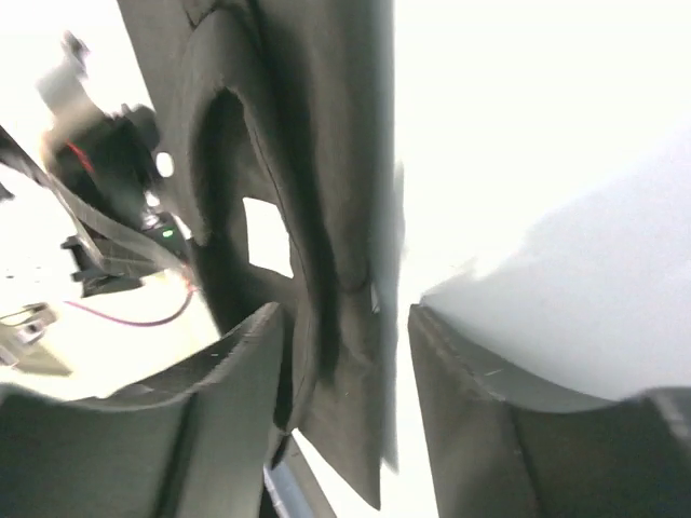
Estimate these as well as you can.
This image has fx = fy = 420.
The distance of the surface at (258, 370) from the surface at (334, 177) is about 62 mm.
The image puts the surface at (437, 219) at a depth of 133 mm.
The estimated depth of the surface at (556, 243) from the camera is 100 mm.
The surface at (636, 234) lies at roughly 84 mm from the camera.
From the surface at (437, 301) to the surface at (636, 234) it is 73 mm.
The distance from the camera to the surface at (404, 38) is 117 mm.
